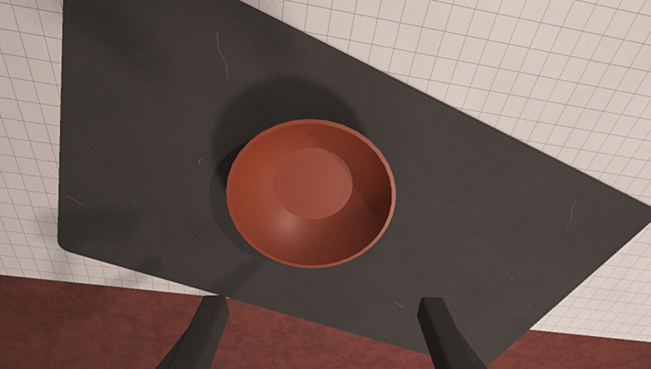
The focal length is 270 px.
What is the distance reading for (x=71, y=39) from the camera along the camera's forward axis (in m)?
0.200

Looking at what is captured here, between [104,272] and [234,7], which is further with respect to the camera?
[104,272]

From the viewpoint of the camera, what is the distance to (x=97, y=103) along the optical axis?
0.723ft

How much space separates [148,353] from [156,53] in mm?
1607

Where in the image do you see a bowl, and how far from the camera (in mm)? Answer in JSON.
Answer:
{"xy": [311, 193], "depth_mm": 254}

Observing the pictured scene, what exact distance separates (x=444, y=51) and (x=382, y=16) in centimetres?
5.5

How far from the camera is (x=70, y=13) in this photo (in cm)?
19.3

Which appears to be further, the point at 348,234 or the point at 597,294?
the point at 597,294

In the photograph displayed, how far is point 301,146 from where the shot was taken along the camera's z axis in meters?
0.232

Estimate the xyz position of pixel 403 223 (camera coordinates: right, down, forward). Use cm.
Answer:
(7.9, 3.9, 27.5)

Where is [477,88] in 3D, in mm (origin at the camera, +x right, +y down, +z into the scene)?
(124, -79, 221)

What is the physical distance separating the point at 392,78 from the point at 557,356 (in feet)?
6.113

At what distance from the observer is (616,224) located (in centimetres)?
28.0

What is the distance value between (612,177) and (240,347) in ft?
4.824

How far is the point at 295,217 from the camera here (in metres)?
0.264

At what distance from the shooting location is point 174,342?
1278 millimetres

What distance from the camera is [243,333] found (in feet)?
4.123

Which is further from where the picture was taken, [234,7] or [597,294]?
[597,294]
